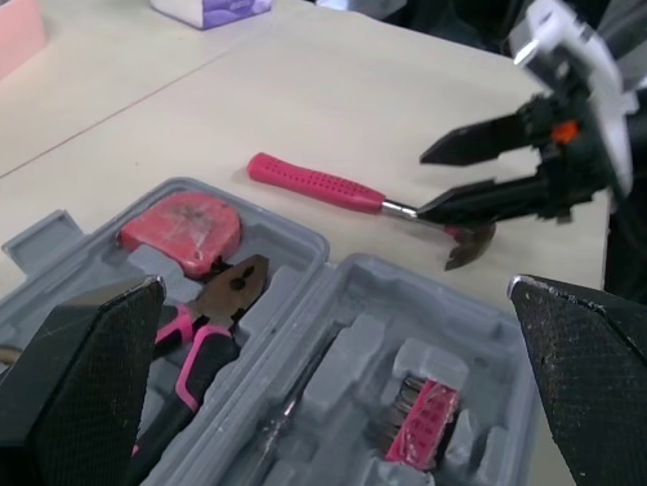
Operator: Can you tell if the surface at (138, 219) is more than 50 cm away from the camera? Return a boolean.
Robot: False
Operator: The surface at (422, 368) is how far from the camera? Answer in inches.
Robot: 9.8 in
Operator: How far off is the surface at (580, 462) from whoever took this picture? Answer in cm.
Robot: 8.1 cm
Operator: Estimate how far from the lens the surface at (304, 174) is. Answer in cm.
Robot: 36.4 cm
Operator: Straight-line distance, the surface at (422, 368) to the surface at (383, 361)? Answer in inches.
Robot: 0.8 in
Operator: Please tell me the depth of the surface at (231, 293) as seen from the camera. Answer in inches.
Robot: 10.4 in
